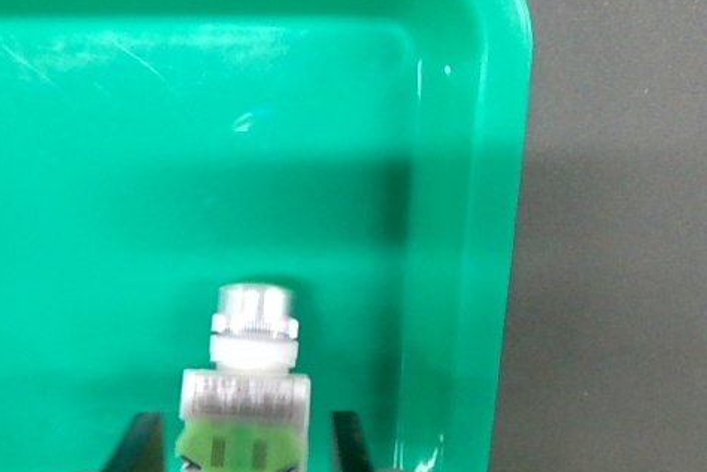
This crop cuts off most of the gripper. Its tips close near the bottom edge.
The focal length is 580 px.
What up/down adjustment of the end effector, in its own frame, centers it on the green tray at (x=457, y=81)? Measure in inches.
Move 4.3 in up.
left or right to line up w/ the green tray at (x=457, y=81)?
Confirmed: right.
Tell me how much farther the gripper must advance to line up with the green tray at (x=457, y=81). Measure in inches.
That'd be 0.3 in.
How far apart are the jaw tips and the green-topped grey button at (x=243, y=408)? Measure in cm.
I estimate 2.0 cm.
